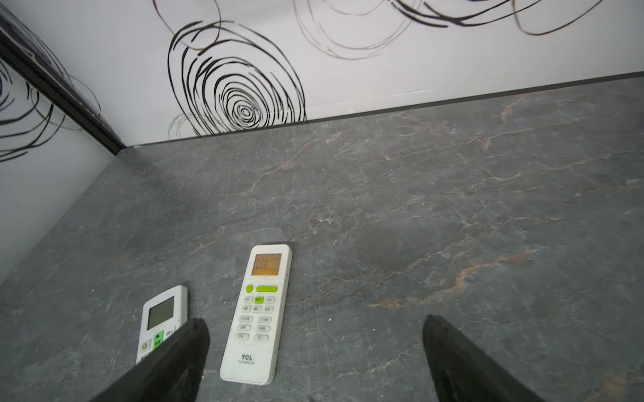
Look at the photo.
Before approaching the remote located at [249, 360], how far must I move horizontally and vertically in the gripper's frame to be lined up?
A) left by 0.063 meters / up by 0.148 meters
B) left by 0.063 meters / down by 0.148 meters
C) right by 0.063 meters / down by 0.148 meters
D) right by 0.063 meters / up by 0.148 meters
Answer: B) left by 0.063 meters / down by 0.148 meters
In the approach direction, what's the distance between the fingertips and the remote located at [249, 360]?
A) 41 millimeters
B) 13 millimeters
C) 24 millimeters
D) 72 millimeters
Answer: D) 72 millimeters
